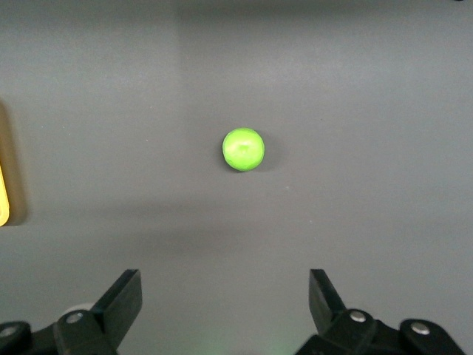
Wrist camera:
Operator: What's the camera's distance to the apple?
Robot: 48.6 cm.
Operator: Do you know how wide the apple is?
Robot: 7.5 cm or so.
